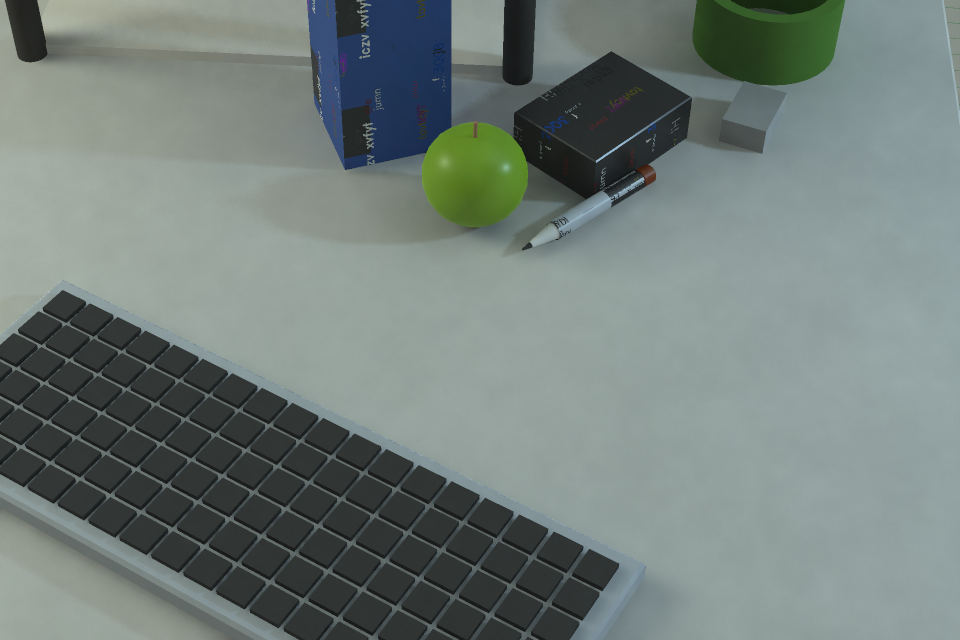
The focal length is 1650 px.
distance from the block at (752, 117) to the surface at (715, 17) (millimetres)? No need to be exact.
approximately 79 mm

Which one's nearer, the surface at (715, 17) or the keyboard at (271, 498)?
the keyboard at (271, 498)

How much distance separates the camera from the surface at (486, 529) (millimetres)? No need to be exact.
approximately 778 mm

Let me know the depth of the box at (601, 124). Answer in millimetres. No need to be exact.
approximately 967 mm

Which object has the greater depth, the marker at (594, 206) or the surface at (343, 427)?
the marker at (594, 206)

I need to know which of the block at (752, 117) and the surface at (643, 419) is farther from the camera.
the block at (752, 117)

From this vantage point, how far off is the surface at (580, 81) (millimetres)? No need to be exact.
approximately 996 mm

